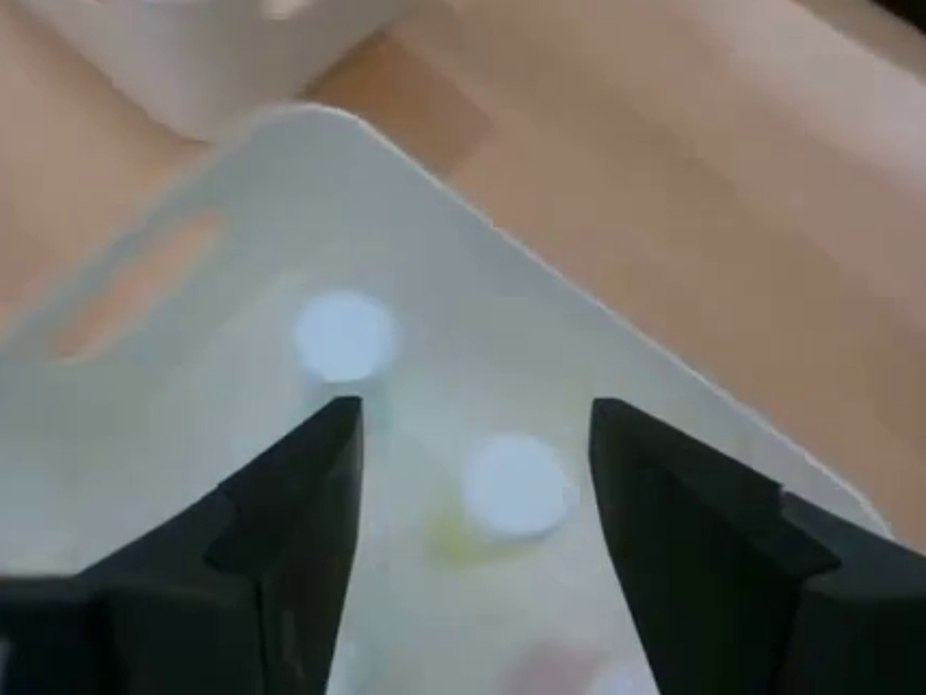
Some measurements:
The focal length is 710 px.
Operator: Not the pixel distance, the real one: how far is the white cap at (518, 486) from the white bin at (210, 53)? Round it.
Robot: 17 cm
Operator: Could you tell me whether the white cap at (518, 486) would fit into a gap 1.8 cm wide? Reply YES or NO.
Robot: NO
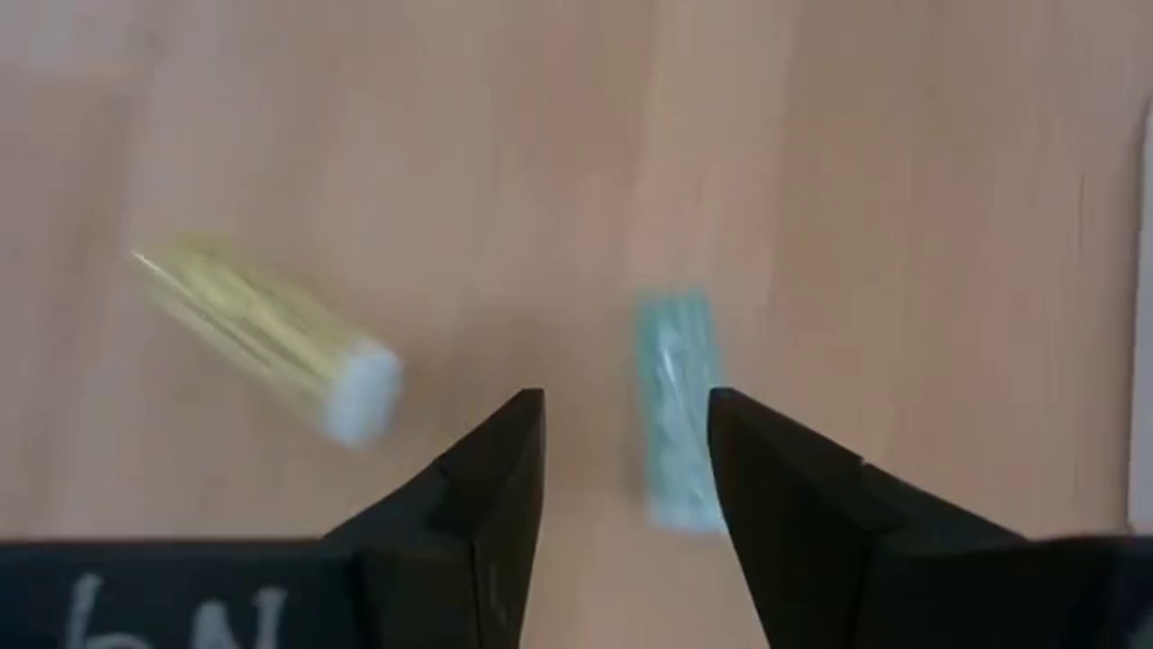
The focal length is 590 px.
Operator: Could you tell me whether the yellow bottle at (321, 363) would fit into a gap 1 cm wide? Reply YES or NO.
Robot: NO
